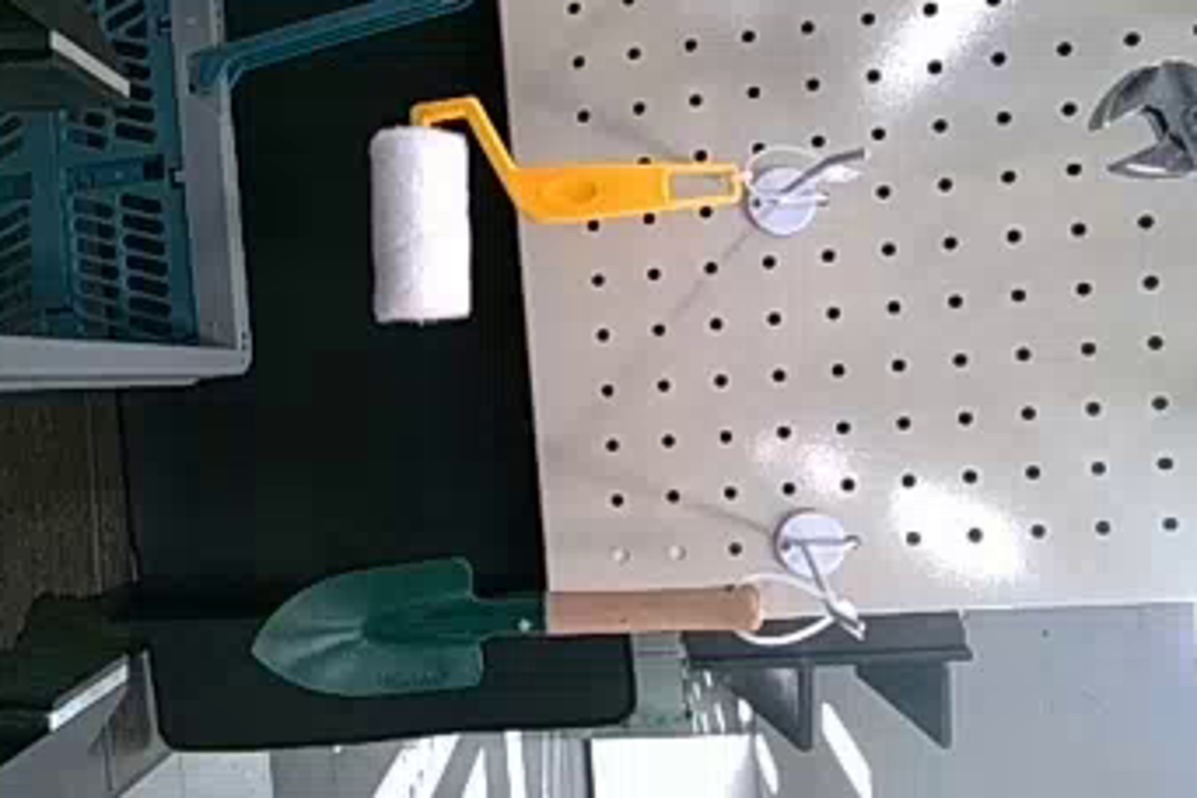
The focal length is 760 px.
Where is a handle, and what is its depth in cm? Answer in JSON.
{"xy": [698, 610], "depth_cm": 31.3}
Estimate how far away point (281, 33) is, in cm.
30.8
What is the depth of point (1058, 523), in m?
0.365
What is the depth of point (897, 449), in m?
0.376
